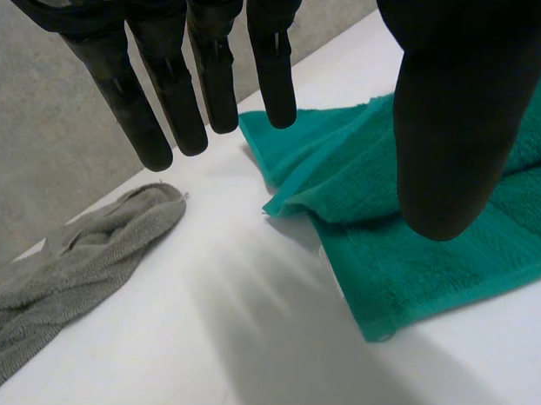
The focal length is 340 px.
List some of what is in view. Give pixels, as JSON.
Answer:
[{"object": "green towel", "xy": [462, 271]}]

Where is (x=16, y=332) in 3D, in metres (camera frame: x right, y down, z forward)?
(-0.241, 0.123, 0.320)

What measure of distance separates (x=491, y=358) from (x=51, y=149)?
69.0 centimetres

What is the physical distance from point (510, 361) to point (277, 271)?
14.7 centimetres

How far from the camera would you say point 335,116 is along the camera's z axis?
1.226ft

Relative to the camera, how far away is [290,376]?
0.182 m

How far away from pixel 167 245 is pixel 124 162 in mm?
373

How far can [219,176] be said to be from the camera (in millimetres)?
442

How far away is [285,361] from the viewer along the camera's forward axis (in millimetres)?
191

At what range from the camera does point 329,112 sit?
38.4 cm

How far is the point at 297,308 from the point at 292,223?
87 millimetres

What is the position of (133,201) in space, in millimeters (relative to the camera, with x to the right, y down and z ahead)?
(-176, -2, 438)

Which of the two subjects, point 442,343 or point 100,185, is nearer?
point 442,343

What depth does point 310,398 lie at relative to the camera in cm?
16.8

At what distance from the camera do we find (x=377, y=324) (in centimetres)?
17.8

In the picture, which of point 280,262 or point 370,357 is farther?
point 280,262

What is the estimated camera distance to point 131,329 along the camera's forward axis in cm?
27.8

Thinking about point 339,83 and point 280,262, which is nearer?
point 280,262
